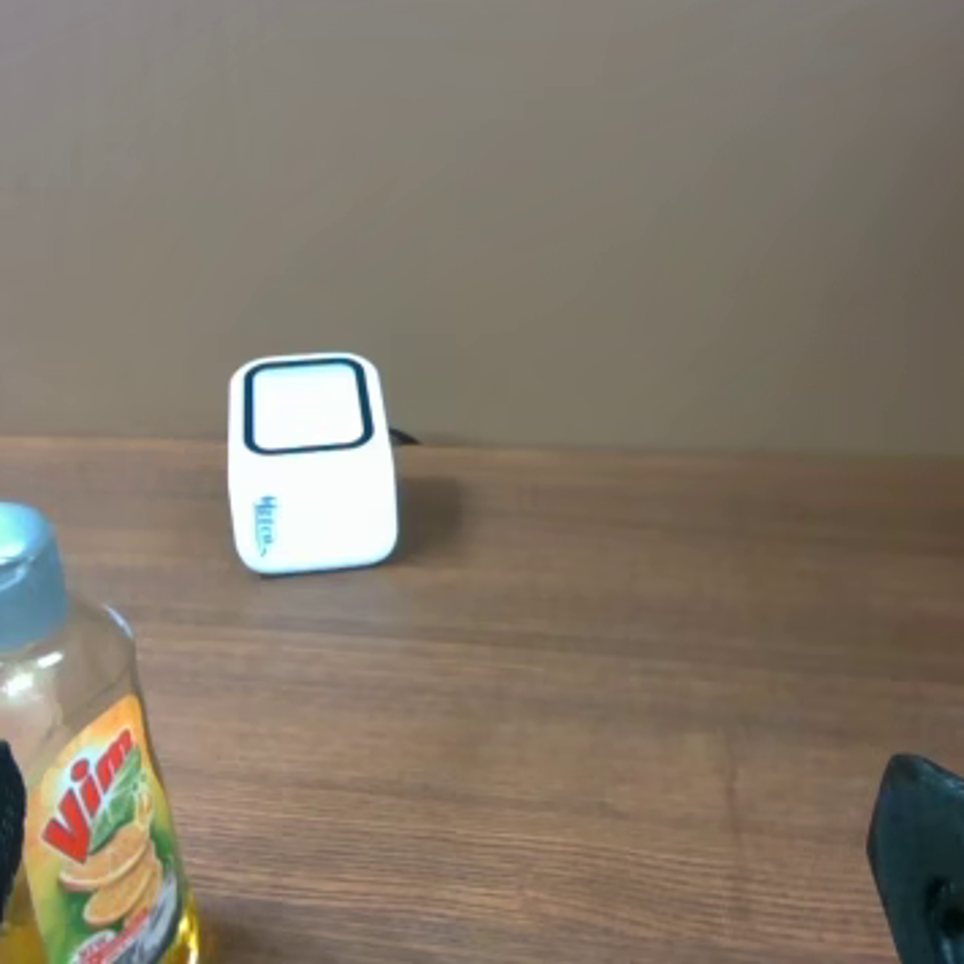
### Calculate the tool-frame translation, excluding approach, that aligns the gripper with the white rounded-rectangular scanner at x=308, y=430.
Left by 81mm and down by 114mm

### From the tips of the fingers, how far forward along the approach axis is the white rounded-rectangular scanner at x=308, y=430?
392mm

